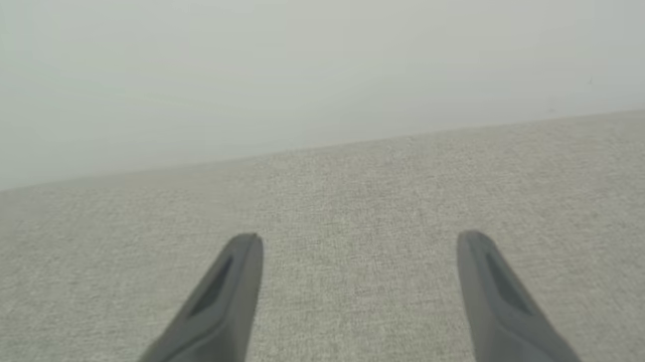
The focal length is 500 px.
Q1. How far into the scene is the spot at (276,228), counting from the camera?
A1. Maybe 10.7 in.

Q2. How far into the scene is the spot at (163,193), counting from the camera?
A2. Maybe 13.3 in.

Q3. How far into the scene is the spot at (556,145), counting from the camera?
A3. Maybe 12.5 in.

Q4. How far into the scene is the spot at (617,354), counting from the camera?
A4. Maybe 6.4 in.

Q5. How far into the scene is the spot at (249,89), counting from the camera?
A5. Maybe 20.4 in.

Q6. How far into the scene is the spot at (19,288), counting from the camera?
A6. Maybe 10.3 in.

